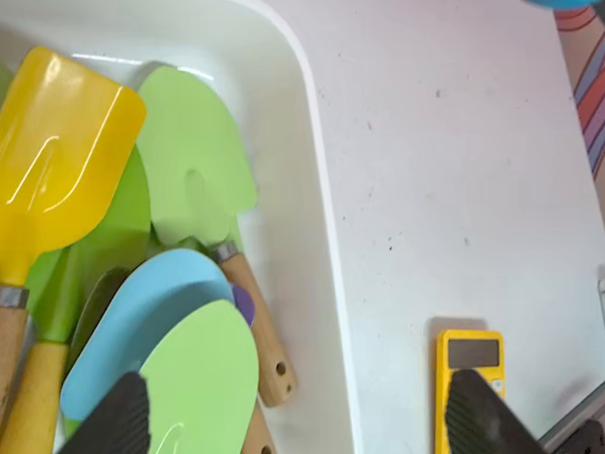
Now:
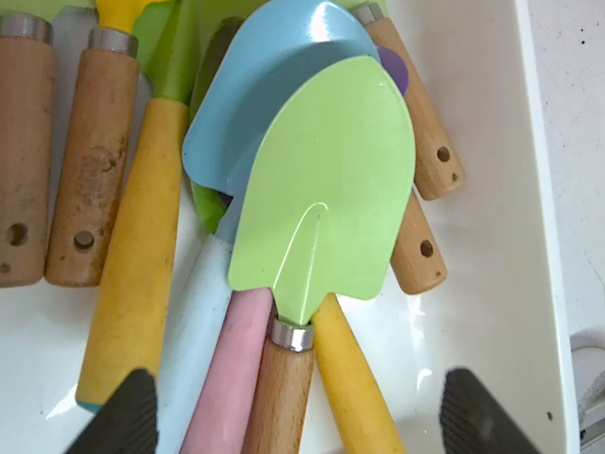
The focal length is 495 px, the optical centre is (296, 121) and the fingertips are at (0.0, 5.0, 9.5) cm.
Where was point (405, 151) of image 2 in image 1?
[250, 374]
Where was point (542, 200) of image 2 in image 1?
[349, 409]
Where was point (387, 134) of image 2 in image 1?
[237, 361]
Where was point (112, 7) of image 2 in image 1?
[9, 264]
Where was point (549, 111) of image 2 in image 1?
[366, 308]
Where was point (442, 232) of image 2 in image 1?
[279, 432]
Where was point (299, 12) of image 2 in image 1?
[173, 263]
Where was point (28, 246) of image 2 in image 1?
out of view
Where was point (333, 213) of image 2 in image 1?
[189, 432]
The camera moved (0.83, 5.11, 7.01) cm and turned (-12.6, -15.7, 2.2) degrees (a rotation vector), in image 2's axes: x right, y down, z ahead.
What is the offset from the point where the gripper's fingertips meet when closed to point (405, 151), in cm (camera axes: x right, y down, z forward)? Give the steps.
Same point in image 1: (250, 374)
Lens distortion: small, but non-square pixels can throw off triangulation
Estimated depth ≈ 20.5 cm
Right of the camera = (x - centre x) · depth / focal length = (405 - 296) · 20.5 / 495 = 4.5 cm
Down from the camera = (y - centre y) · depth / focal length = (151 - 121) · 20.5 / 495 = 1.2 cm
Offset = (right, down, depth) - fingertips = (4.5, 1.2, 20.5) - (0.0, 5.0, 9.5) = (4.5, -3.8, 11.0) cm
Between the fingers? no
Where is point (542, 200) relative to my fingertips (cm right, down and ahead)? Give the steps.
Same point in image 1: (349, 409)
Lens distortion: small, but non-square pixels can throw off triangulation
Estimated depth ≈ 19.4 cm
Right of the camera ≈ 9.7 cm
Down from the camera ≈ 2.9 cm
Offset = (right, down, depth) - fingertips = (9.7, 2.9, 19.4) - (0.0, 5.0, 9.5) = (9.7, -2.1, 9.9) cm
Between the fingers? no
